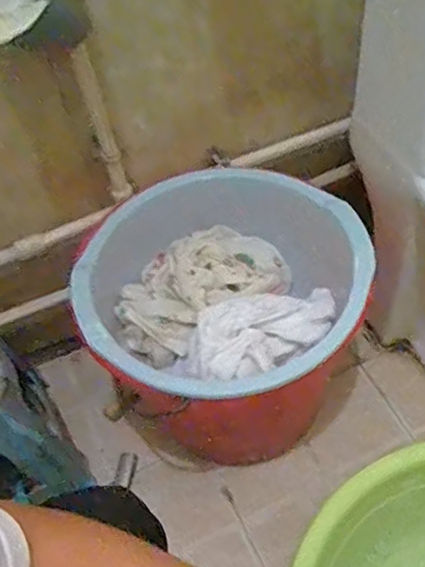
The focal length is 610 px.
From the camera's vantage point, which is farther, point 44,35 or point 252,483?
point 252,483

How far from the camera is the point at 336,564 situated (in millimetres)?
726

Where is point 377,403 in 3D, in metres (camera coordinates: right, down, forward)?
(0.279, 0.203, 0.987)

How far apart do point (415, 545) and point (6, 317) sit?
2.241 feet

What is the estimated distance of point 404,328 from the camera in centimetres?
100.1

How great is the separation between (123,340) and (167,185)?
0.219 m

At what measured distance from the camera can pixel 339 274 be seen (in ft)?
2.895

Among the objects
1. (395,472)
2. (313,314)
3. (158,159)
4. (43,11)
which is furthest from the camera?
(158,159)

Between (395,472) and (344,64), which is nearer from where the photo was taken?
(395,472)

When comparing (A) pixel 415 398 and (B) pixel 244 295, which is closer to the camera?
(B) pixel 244 295

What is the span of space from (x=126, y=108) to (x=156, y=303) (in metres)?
0.253

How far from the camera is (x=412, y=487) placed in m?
0.736

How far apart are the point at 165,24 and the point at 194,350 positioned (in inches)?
15.49

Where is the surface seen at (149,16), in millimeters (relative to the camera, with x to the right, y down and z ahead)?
(-67, -297, 725)

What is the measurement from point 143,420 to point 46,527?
2.018 ft

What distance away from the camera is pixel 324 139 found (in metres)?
0.999

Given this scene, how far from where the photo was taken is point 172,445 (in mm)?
970

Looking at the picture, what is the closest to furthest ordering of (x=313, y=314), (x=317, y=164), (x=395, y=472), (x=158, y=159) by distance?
(x=395, y=472), (x=313, y=314), (x=158, y=159), (x=317, y=164)

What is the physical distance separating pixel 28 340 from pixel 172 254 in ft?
1.086

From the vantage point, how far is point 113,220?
2.715ft

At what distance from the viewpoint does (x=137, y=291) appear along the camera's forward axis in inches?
32.46

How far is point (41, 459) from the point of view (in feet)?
2.807

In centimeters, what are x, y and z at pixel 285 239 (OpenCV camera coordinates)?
(10.8, -6.1, 88.2)
